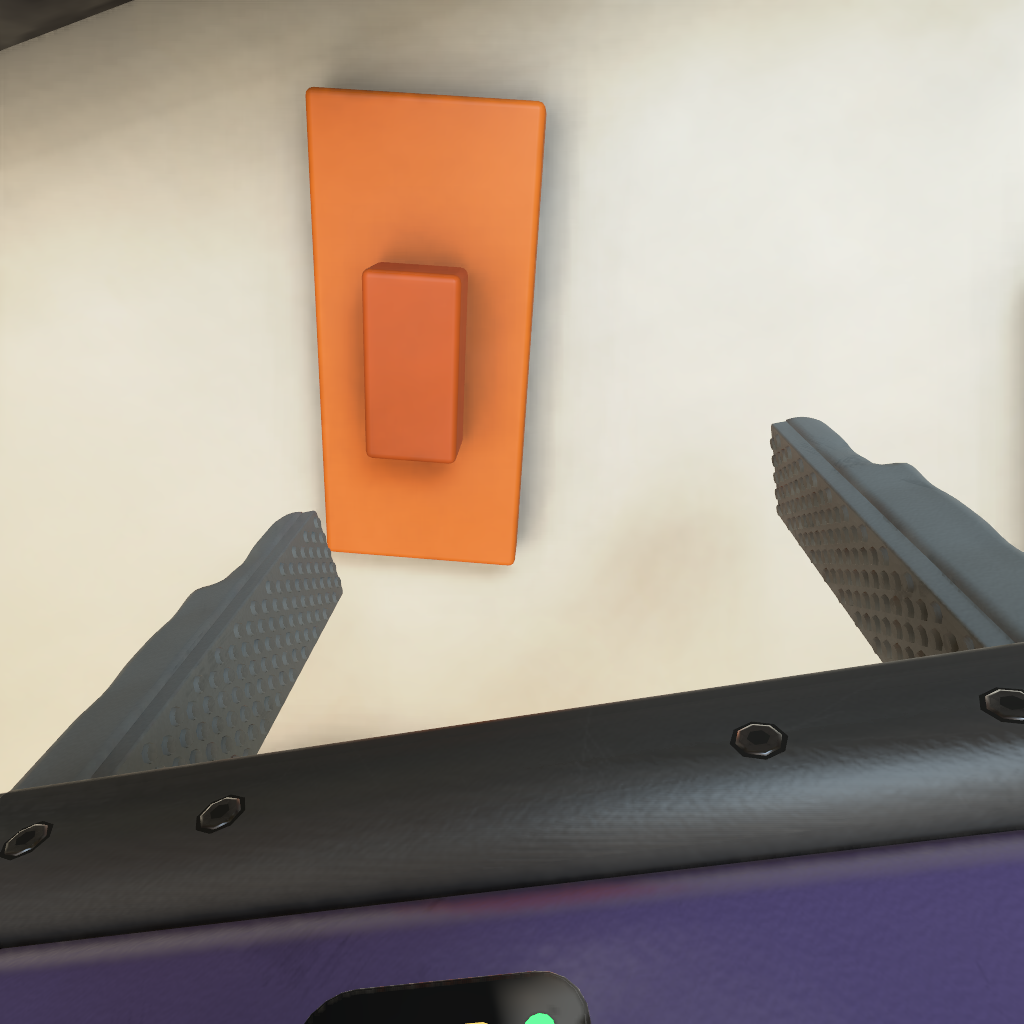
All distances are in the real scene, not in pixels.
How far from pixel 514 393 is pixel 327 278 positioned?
0.195ft

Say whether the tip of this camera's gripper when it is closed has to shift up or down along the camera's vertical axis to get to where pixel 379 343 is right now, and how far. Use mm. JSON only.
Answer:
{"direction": "up", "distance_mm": 43}

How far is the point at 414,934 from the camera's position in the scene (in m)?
0.054

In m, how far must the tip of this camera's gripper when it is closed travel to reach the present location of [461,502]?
0.050

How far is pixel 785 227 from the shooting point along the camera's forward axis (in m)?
0.206

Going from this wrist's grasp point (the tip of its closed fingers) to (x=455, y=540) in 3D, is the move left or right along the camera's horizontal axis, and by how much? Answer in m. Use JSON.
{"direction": "left", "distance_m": 0.025}

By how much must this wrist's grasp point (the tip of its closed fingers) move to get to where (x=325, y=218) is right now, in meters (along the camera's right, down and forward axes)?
(-0.057, -0.077, 0.012)

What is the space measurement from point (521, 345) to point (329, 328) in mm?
54

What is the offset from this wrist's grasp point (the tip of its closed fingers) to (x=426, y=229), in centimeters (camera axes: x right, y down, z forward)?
(-3.0, -7.4, 1.2)

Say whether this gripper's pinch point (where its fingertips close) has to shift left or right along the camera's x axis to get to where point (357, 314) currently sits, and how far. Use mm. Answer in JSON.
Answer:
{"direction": "left", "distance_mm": 50}

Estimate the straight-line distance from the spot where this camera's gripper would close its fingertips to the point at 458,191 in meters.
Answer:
0.085

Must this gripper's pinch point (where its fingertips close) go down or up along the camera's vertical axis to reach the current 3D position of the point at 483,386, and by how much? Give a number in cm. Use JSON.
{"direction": "up", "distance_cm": 3.6}

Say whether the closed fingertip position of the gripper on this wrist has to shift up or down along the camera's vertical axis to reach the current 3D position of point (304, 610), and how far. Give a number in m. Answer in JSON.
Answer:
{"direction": "down", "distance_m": 0.022}

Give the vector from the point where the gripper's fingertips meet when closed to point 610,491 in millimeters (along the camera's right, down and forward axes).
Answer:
(24, -7, 56)

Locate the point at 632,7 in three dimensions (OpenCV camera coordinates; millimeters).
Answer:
(30, -125, 188)

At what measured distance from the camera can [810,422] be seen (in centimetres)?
16.7

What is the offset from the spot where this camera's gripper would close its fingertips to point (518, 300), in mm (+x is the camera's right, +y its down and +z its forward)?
(-6, -57, 18)

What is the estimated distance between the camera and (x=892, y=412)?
0.741 ft

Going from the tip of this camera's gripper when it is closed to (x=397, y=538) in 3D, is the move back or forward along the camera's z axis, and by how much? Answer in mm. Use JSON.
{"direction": "forward", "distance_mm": 51}

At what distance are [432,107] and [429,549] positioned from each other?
12.3 centimetres
